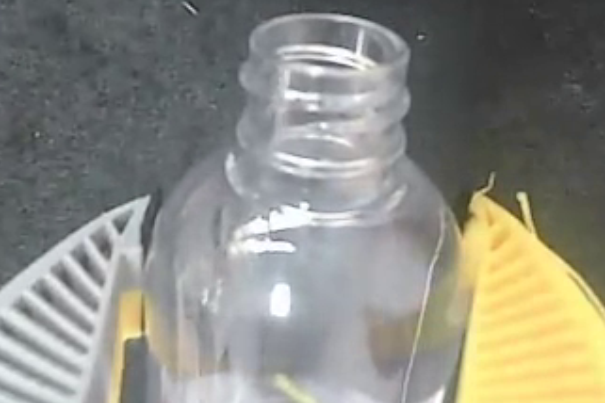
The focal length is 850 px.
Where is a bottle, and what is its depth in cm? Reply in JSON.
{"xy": [306, 292], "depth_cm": 11.1}
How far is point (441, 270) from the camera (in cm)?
11.6
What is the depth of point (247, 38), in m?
0.168
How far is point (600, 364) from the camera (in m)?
0.098
